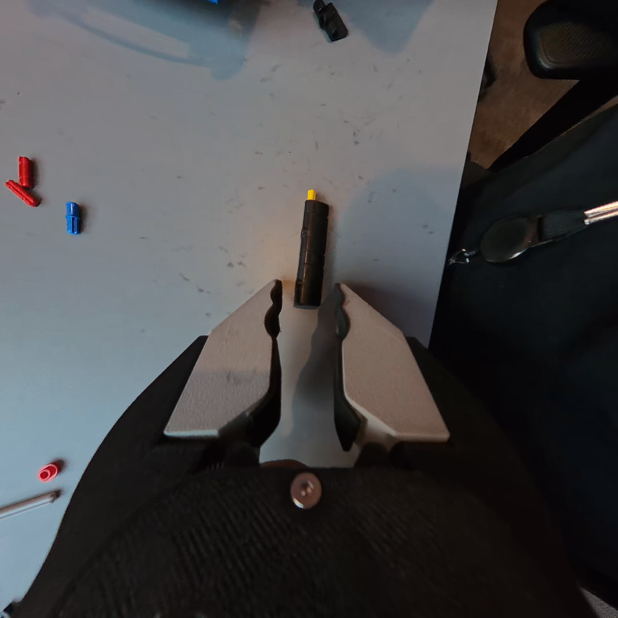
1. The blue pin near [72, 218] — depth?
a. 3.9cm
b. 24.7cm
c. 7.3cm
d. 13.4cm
d
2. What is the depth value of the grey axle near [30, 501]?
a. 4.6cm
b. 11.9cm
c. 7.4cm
b
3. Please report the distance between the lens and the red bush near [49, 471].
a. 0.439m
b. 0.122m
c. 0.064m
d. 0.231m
b
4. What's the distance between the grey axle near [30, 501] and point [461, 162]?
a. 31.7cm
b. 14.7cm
a
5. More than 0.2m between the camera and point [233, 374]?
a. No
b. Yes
a
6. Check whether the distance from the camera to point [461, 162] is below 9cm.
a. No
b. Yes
a
